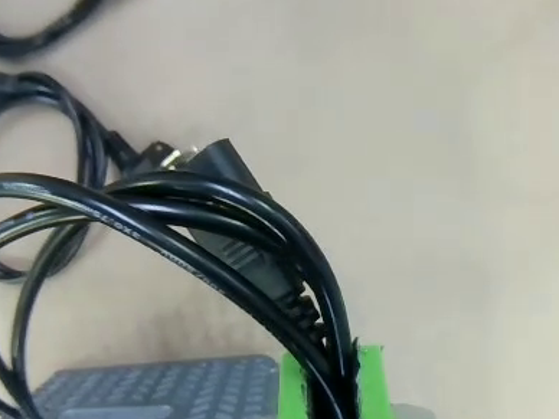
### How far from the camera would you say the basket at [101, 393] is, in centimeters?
33.7 centimeters

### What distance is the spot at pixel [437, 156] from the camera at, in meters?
0.342 meters

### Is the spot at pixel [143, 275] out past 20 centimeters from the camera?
Yes

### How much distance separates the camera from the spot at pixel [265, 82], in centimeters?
34.4 centimeters

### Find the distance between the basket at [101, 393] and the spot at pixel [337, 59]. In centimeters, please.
27.9 centimeters

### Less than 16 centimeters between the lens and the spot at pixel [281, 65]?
No

